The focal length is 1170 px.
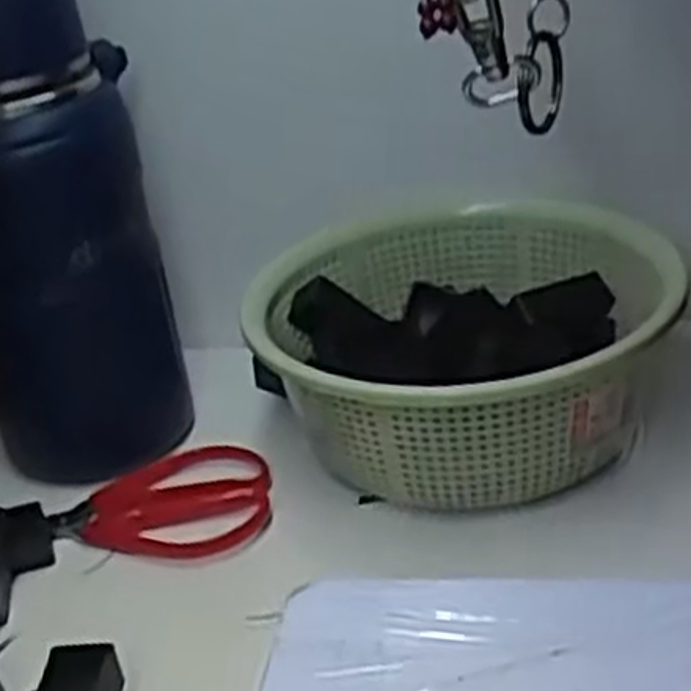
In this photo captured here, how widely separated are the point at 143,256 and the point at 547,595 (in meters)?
0.235

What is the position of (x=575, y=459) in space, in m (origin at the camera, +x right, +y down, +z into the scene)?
(0.087, 0.043, 0.447)

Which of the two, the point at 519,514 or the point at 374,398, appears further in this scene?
the point at 519,514

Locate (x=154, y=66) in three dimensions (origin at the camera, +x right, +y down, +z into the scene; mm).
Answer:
(-101, -148, 619)

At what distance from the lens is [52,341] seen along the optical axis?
491mm

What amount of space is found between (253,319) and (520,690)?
0.645ft

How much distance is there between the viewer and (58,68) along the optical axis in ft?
1.537

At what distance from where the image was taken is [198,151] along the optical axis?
663 millimetres

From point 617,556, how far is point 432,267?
16.4cm

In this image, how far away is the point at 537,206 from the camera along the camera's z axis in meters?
0.543

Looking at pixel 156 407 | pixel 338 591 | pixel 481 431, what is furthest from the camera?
pixel 156 407

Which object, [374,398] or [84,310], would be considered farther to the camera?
[84,310]

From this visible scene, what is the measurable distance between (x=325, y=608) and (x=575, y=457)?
126 mm

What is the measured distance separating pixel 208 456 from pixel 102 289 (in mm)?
84

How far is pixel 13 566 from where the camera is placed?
18.24 inches

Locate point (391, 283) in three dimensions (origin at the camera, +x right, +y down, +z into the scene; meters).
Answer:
(0.022, -0.030, 0.563)

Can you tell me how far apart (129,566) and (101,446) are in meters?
0.076

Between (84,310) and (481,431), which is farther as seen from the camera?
(84,310)

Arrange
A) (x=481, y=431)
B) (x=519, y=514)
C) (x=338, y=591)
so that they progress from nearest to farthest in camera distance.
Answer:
(x=338, y=591), (x=481, y=431), (x=519, y=514)

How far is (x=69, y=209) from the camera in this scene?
461 millimetres

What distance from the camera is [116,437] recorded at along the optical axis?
1.704 ft

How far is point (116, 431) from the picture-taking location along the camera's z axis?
519 millimetres

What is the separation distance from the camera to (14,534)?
46.5 centimetres
